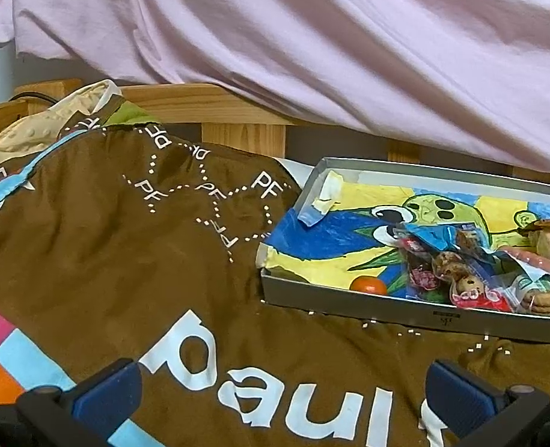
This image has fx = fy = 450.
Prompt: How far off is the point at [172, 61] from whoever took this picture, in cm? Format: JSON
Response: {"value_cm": 61.1}

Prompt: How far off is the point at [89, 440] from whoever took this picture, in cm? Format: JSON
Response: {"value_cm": 7.0}

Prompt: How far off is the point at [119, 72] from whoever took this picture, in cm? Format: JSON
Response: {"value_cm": 61.9}

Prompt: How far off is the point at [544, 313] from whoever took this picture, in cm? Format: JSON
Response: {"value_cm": 32.8}

